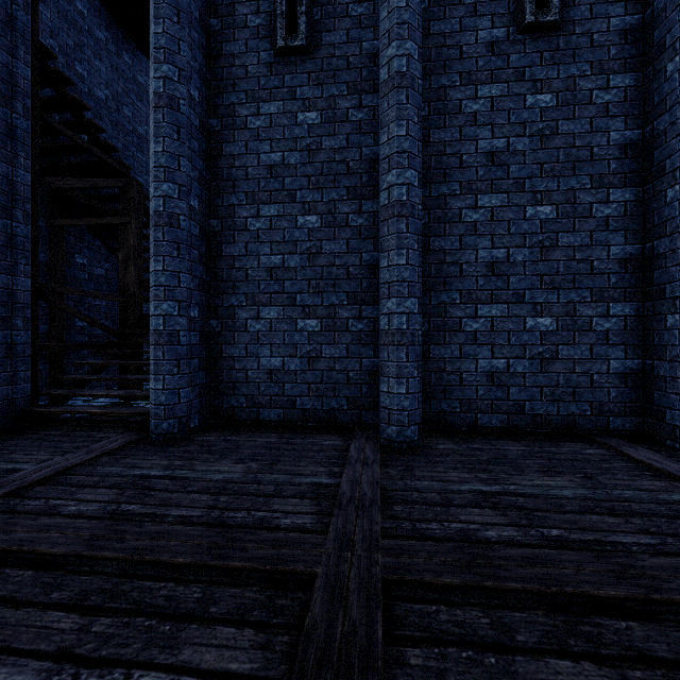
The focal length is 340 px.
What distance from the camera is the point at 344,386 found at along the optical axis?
4867mm

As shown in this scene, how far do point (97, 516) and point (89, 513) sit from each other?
8 centimetres

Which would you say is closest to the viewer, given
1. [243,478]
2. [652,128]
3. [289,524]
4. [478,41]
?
[289,524]

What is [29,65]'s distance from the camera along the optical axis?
4863 millimetres

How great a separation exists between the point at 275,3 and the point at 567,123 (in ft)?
14.6

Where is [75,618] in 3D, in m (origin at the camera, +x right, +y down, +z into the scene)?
(-1.19, 1.26, 1.53)

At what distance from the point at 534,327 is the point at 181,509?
4551 millimetres

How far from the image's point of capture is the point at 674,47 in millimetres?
3994

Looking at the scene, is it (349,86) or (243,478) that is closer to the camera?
(243,478)

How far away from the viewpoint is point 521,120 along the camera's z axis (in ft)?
15.1

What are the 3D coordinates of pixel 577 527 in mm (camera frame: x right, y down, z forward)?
(1603, 1266, 2295)

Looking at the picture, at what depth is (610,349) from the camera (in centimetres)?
448

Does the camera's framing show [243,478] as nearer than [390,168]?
Yes

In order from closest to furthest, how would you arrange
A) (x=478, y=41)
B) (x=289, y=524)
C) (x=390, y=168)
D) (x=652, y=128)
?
(x=289, y=524), (x=390, y=168), (x=652, y=128), (x=478, y=41)

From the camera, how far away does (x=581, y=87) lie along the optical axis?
4516 millimetres

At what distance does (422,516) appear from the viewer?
2.42 m

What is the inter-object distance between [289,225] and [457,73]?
3106 millimetres

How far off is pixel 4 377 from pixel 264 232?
4.02m

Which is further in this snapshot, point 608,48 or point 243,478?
point 608,48

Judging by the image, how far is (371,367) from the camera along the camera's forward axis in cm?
483

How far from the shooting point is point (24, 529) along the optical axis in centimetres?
220

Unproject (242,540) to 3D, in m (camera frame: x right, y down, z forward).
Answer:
(-0.59, 1.22, 2.08)

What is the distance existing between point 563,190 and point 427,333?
2.60 metres
